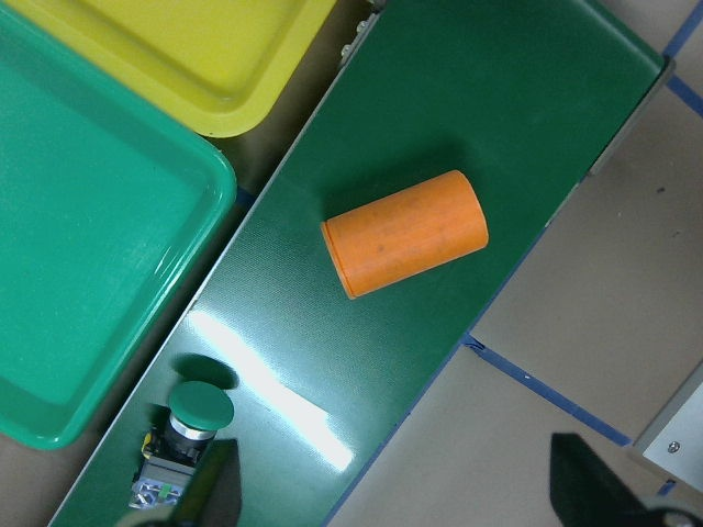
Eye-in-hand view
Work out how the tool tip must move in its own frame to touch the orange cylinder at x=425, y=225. right 2.5 cm, up 6.5 cm and forward 11.1 cm
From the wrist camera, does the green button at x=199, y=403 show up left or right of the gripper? left
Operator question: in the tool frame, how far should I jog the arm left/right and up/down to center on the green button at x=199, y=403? left 10.4 cm and down 4.1 cm
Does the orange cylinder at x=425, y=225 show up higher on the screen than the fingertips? yes
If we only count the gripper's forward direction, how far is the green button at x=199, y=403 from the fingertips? 13.9 cm
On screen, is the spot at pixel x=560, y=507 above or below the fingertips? below
